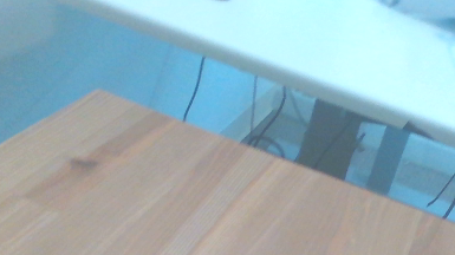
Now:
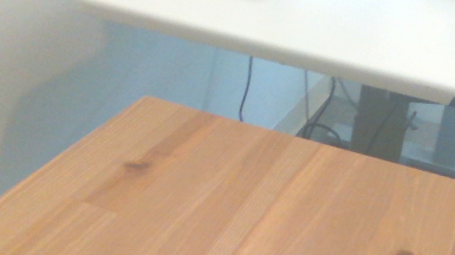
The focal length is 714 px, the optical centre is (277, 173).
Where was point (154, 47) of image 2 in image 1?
[106, 39]
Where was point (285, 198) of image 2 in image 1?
[236, 210]
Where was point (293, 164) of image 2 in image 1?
[246, 175]
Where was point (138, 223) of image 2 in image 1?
[81, 225]
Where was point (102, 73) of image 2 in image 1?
[50, 61]
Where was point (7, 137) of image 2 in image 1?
out of view
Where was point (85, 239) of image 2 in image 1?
[23, 237]
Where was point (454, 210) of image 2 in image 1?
[404, 236]
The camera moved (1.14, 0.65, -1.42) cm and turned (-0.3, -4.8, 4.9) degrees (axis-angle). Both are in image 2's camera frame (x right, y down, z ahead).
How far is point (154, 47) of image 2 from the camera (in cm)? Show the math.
Match in image 1: (106, 39)
Lens distortion: small
Corrected for the turn = (106, 39) rotated by (0.3, 4.8, -4.9) degrees = (157, 50)
Parallax in x = 157 - 154 = 3 px, too small to triangulate
Estimated depth ≈ 136.4 cm
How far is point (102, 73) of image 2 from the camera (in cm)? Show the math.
Match in image 1: (50, 61)
Lens distortion: small
Corrected for the turn = (50, 61) rotated by (0.3, 4.8, -4.9) degrees = (105, 77)
Parallax in y = 77 - 73 = 4 px, too small to triangulate
Estimated depth ≈ 123.3 cm
